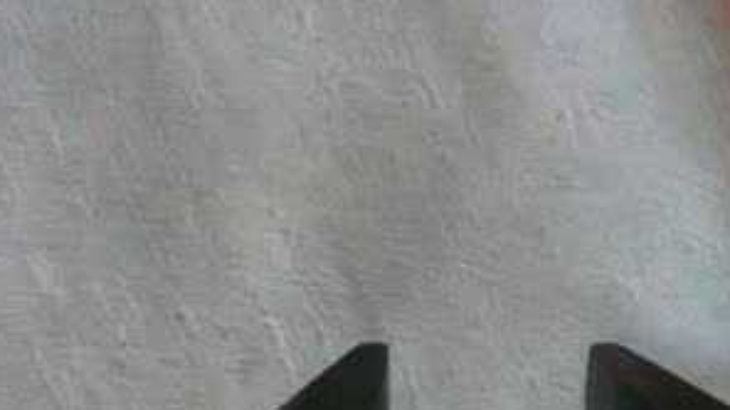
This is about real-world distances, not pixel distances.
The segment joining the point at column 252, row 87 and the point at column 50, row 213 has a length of 5 cm.
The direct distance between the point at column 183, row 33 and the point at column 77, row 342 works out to 6 cm.
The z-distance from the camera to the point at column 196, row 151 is 16 cm.
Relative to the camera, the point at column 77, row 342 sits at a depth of 16 cm.
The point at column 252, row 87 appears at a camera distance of 16 cm.
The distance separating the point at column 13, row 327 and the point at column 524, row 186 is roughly 10 cm.
